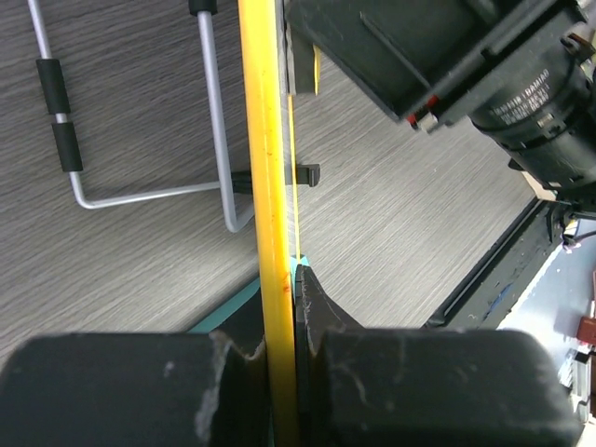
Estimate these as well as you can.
- closer one? point [15, 118] / point [115, 136]
- Point [15, 118].
- closer one? point [169, 265] / point [418, 33]
- Point [418, 33].
- closer one? point [182, 22] / point [571, 264]
- Point [182, 22].
- I want to know how far point [142, 250] is from the camera.
- 9.3 inches.
- Estimate the true distance between point [571, 264] and point [182, 22].
- 34.7 inches.
